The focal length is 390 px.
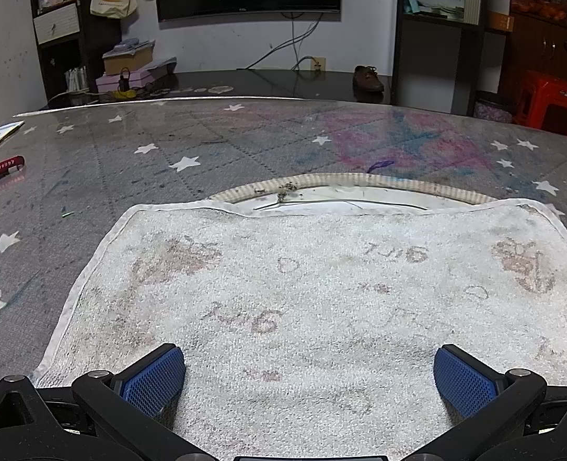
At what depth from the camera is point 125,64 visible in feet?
6.22

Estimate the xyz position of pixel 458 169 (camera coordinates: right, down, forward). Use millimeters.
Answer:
(138, -50, 285)

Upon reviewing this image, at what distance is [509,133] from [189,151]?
324 mm

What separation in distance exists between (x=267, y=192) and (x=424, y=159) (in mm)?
133

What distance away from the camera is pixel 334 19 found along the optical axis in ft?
6.10

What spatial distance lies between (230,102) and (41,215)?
0.825ft

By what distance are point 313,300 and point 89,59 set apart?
2.26 metres

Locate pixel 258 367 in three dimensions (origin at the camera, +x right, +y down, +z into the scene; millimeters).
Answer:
(-11, 55, 151)

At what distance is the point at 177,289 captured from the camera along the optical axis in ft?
0.62

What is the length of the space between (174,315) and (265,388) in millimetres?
58

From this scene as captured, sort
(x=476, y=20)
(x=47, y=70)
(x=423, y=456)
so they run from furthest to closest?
(x=47, y=70)
(x=476, y=20)
(x=423, y=456)

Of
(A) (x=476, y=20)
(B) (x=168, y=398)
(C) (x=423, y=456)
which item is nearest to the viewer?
(C) (x=423, y=456)

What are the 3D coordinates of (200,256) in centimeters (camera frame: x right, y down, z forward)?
(-4.5, 1.4, 20.8)

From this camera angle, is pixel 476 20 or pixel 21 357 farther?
pixel 476 20

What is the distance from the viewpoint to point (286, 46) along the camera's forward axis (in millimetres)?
1995

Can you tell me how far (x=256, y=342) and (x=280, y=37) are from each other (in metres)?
2.12

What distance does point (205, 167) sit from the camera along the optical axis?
0.29 meters

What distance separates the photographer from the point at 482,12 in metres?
1.35

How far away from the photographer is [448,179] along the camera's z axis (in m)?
0.27

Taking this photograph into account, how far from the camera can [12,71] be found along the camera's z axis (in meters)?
1.65

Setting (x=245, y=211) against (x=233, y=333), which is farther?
(x=245, y=211)

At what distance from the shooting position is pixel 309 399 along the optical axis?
0.450ft

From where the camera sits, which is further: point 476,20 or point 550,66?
point 550,66
